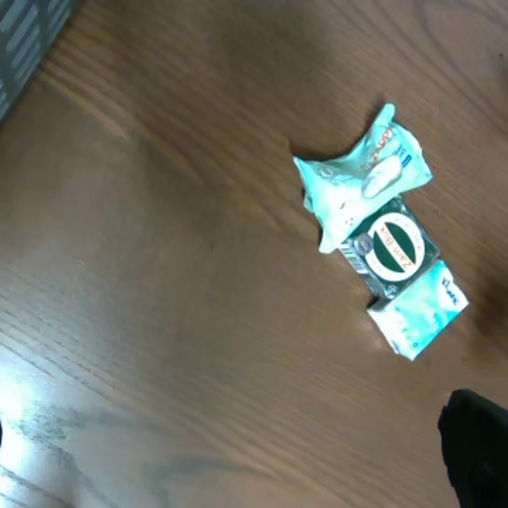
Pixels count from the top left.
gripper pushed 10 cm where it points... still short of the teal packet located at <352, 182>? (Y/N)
Y
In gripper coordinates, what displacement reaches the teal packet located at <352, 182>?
Right 10.3 cm; down 3.2 cm; forward 26.9 cm
